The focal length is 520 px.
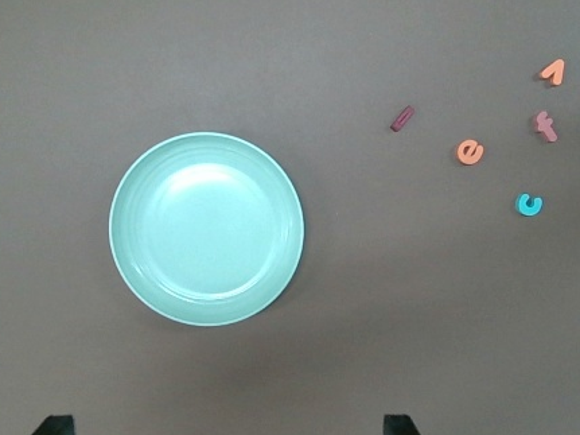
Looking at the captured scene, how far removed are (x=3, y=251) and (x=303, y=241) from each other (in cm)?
32.0

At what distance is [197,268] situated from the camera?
54.5cm

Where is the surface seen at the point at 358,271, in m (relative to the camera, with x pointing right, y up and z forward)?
(0.073, -0.058, 0.562)

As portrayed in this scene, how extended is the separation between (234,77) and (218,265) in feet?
0.64

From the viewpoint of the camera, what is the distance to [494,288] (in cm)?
57.2

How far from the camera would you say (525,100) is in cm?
55.5

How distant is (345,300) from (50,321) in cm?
31.9

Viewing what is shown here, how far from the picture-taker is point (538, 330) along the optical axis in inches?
22.78

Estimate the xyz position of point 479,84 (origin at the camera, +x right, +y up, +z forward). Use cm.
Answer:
(19.6, 13.8, 55.1)

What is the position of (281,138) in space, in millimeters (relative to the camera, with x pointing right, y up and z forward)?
(-9, 82, 545)

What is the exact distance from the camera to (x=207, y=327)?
55.8 centimetres

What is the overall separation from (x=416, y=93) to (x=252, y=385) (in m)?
0.36

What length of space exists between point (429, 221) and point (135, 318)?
13.08 inches

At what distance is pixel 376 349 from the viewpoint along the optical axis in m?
0.57

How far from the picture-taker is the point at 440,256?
565 mm

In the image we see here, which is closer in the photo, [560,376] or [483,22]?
[483,22]

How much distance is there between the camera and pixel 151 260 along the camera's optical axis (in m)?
0.54

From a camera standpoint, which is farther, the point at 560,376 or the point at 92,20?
the point at 560,376

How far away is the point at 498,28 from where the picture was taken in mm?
547

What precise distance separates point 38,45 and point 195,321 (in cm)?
32.6

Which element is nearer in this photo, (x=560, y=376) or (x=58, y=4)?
(x=58, y=4)
